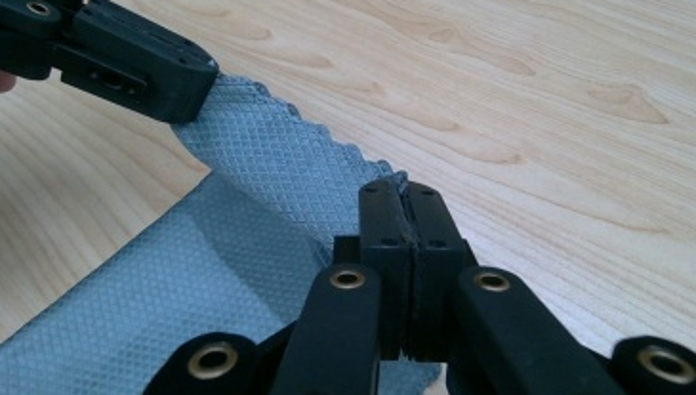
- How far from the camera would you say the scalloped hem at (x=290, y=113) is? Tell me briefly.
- About 13.9 centimeters from the camera.
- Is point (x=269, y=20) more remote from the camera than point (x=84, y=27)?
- Yes
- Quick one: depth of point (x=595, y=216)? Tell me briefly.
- Approximately 17.0 centimeters.
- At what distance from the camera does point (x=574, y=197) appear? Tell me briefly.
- About 17.6 centimeters.
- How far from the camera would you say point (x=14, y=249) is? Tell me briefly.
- Around 19.0 centimeters.
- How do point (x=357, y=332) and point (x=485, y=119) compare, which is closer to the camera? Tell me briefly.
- Looks like point (x=357, y=332).
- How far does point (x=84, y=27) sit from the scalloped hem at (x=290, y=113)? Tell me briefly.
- approx 6.2 centimeters
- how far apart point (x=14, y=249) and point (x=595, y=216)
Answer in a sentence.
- That's roughly 25.5 centimeters.
